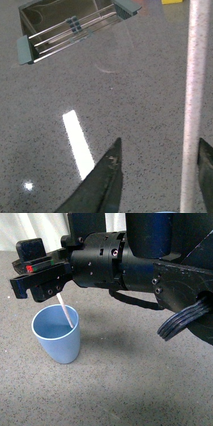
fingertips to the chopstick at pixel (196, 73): right by 1.3 cm, up by 3.6 cm and back by 0.4 cm
